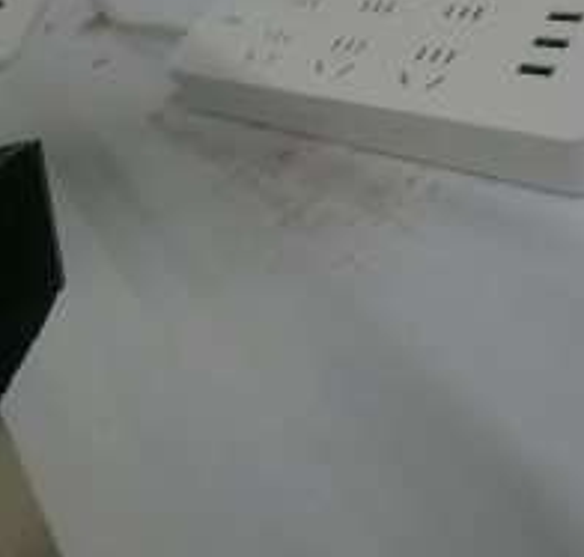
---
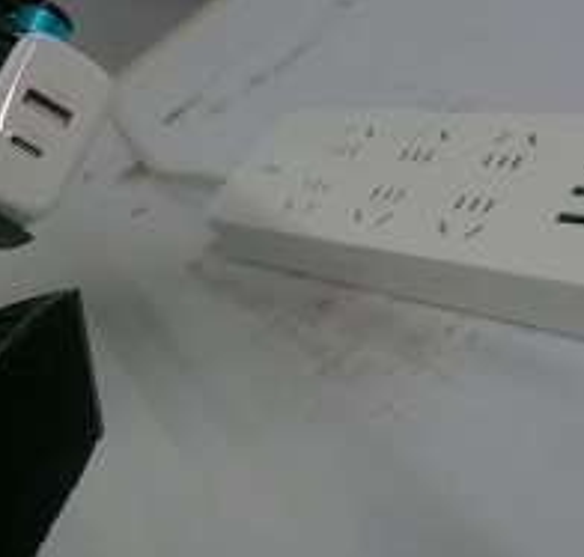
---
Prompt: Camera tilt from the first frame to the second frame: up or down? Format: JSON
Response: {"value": "up"}

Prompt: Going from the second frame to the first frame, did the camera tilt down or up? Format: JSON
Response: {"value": "down"}

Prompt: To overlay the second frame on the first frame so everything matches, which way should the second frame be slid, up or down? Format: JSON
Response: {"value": "up"}

